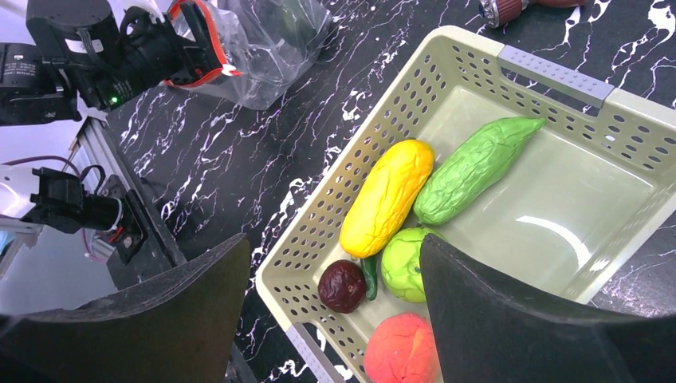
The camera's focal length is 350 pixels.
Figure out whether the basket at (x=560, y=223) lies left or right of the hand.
Right, I think.
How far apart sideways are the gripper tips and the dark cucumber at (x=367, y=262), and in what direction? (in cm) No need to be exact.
3 centimetres to the right to line up with the dark cucumber at (x=367, y=262).
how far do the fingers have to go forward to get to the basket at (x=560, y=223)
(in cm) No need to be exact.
8 centimetres.
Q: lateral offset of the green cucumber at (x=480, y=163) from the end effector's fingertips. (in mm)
122 millimetres to the right, more or less.
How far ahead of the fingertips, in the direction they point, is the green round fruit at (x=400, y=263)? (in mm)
The green round fruit at (x=400, y=263): 56 millimetres.
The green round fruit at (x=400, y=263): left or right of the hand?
Right, that's it.
